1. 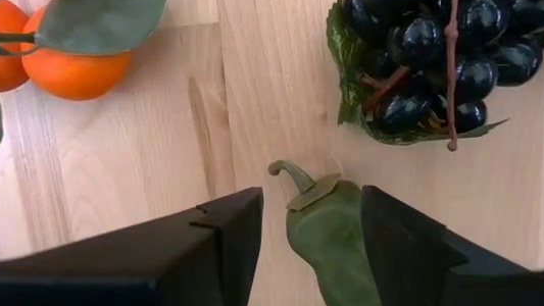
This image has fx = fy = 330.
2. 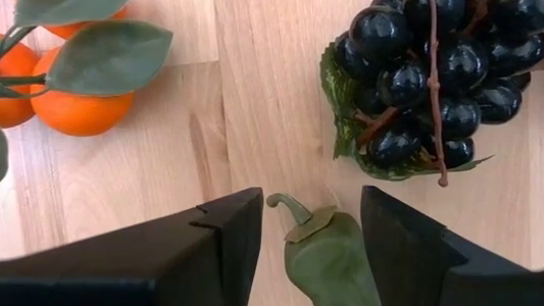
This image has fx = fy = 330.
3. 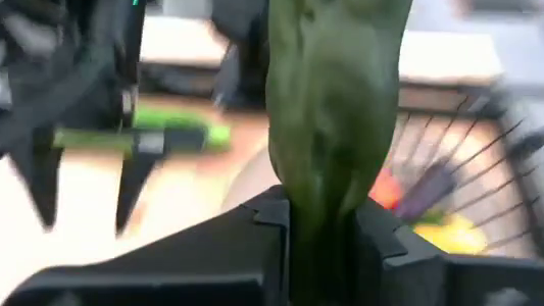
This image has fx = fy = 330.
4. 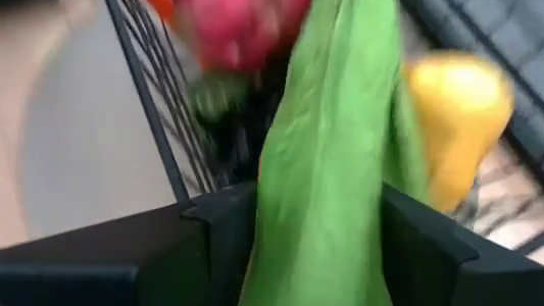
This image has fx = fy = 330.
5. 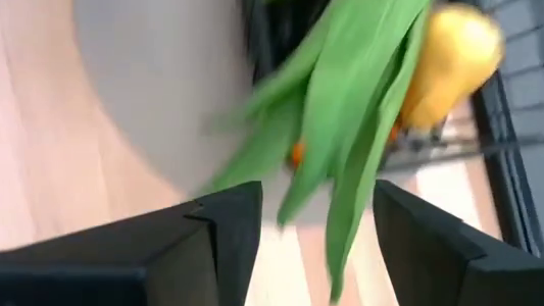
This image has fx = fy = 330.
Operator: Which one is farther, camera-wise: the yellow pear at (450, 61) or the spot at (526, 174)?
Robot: I think the spot at (526, 174).
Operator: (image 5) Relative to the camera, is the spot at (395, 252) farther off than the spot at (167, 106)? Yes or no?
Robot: no
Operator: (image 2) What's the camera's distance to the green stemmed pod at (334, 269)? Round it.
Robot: Depth: 13 cm.
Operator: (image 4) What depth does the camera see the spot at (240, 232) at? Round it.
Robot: Close to 9 cm.
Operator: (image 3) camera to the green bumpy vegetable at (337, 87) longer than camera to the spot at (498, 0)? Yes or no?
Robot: no
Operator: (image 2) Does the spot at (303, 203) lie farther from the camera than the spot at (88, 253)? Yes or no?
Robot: yes
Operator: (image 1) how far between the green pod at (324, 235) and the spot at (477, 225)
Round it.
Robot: 8 cm
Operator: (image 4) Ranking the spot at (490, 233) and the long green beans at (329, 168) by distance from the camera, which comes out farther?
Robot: The spot at (490, 233), I'd say.
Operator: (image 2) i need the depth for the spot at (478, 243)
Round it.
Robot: The depth is 15 cm.
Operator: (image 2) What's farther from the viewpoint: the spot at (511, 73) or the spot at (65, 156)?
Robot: The spot at (65, 156) is the farther one.
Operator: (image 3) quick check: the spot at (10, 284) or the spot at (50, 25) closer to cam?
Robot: The spot at (50, 25).
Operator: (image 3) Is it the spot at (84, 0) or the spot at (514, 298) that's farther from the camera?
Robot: The farther one is the spot at (84, 0).
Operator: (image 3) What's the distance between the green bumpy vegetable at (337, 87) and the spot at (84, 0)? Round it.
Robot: They're about 23 cm apart.
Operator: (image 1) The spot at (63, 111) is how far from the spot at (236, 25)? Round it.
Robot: approx 10 cm
